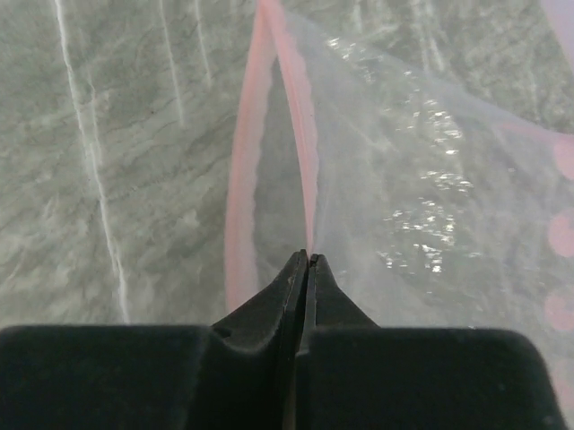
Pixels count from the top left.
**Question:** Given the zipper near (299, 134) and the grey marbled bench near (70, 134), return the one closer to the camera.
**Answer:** The grey marbled bench

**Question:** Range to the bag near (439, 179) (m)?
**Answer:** 0.241 m

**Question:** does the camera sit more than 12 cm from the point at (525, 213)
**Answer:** Yes

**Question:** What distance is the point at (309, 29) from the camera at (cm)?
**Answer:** 22.6 cm

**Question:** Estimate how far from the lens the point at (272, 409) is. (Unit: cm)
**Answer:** 6.1 cm

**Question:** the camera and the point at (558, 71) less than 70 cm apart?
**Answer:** Yes

